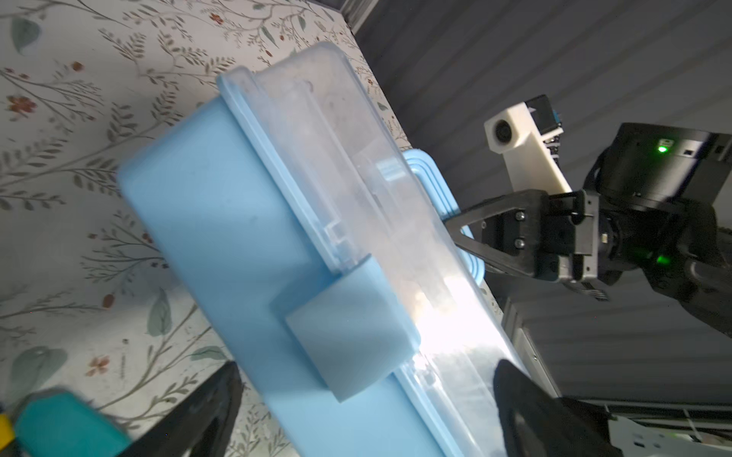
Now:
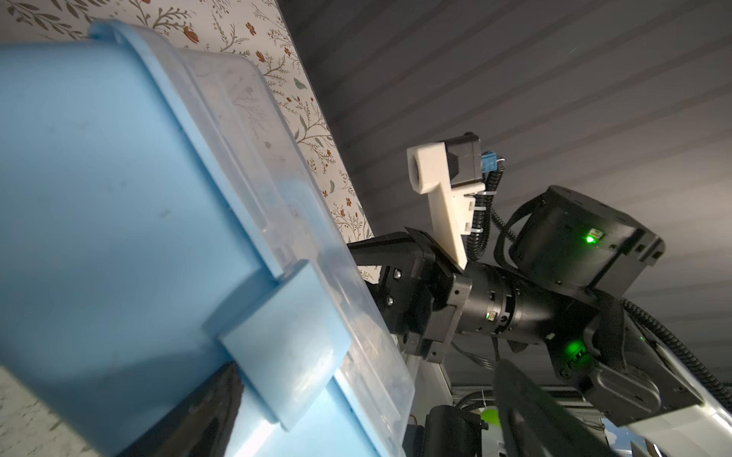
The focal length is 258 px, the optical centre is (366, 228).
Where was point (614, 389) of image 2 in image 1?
moved
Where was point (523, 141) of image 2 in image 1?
[625, 114]
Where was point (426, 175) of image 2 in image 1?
moved
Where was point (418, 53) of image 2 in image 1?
[490, 53]
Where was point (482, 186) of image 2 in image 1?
moved
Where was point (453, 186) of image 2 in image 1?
moved
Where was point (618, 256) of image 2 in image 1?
moved
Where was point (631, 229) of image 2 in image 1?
moved
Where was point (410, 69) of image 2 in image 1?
[483, 70]
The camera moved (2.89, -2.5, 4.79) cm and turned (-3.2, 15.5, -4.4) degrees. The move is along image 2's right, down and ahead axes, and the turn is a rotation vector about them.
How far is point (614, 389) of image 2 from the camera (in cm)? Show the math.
In image 1: it moved, so can't triangulate
Depth ≈ 18.1 cm
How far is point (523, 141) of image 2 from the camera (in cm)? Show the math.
In image 1: (625, 114)
Lens distortion: small
Without the rotation = (625, 114) rotated by (3.2, -15.5, 4.4) degrees = (523, 135)
Disparity in y = 135 − 141 = -6 px, too small to triangulate
Depth ≈ 45.9 cm
